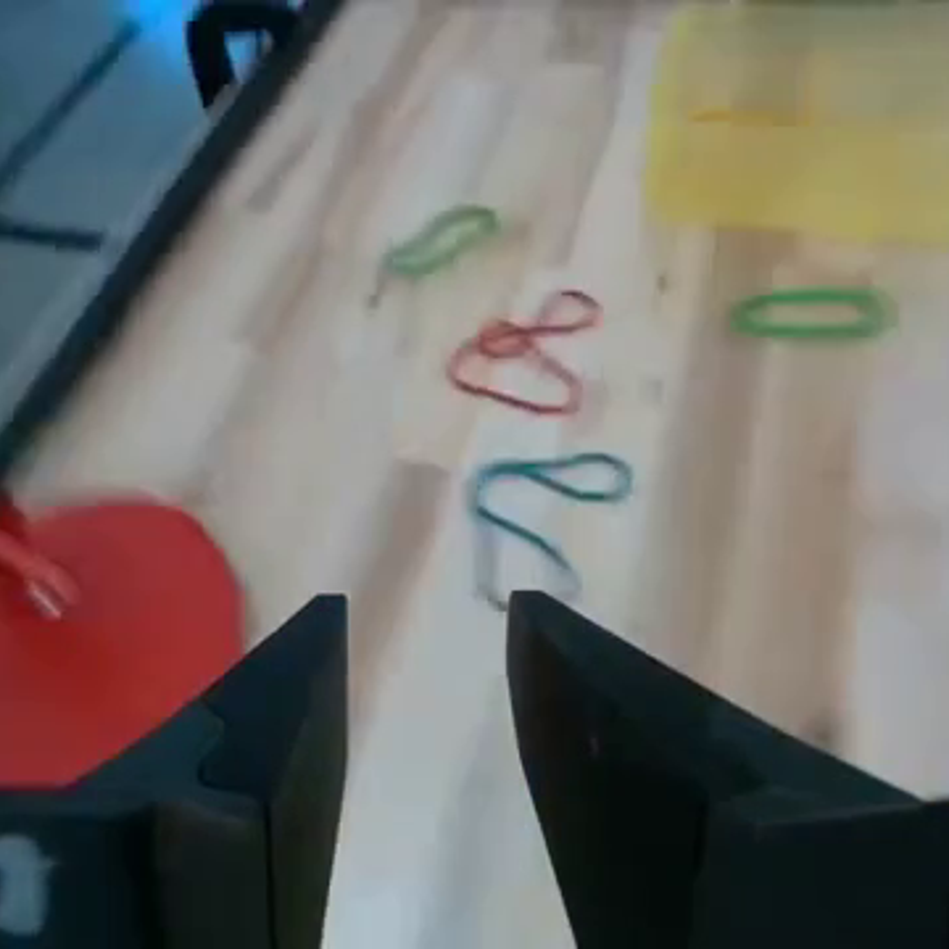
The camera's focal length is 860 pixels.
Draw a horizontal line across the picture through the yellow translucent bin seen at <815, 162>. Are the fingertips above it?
No.
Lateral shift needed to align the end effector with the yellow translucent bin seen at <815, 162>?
22.4 cm to the right.
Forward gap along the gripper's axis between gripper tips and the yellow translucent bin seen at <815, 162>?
37.0 cm.
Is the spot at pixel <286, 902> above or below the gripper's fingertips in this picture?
Below.
